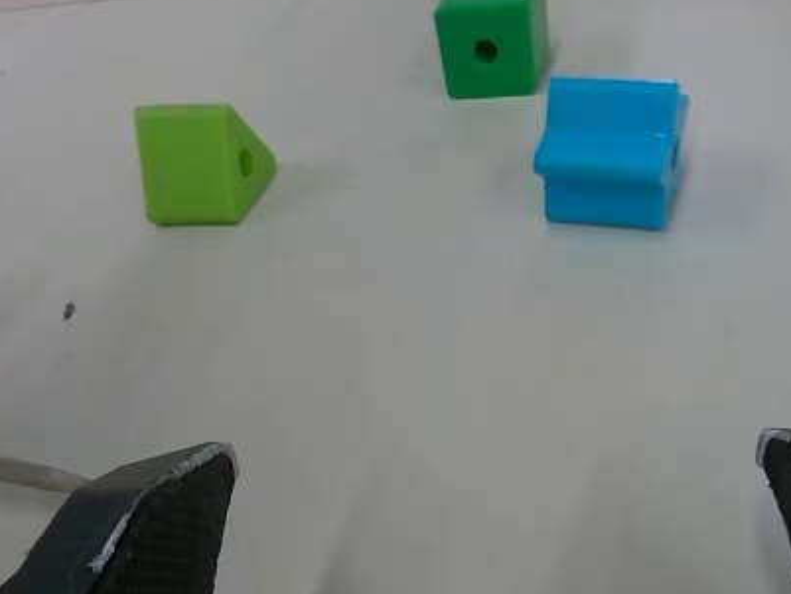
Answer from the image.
Prompt: Jaw opening for the light green block located at (198, 162)?
A) 59 mm B) 39 mm
Response: B

Prompt: Can you tell how far the blue block located at (610, 150) is from the camera?
A) 348 mm B) 1400 mm C) 173 mm D) 698 mm
Response: C

Prompt: How far apart, point to point, are the dark green block located at (494, 30) and the blue block located at (610, 150)?
A) 173 mm B) 117 mm C) 80 mm D) 254 mm
Response: C

